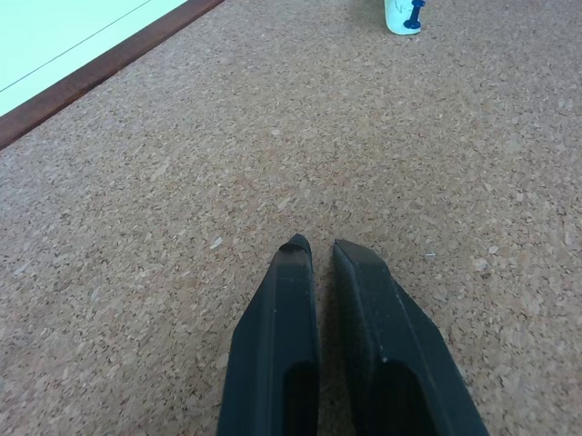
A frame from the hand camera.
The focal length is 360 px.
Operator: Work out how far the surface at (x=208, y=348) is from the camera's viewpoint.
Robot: ~3.6in
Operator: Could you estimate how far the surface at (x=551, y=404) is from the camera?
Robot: ~3.1in
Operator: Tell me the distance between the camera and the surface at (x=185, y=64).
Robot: ~6.8in
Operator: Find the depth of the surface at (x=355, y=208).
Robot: ~4.5in
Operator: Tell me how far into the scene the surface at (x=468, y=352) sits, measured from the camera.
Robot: ~3.4in
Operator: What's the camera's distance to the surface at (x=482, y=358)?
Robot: ~3.4in
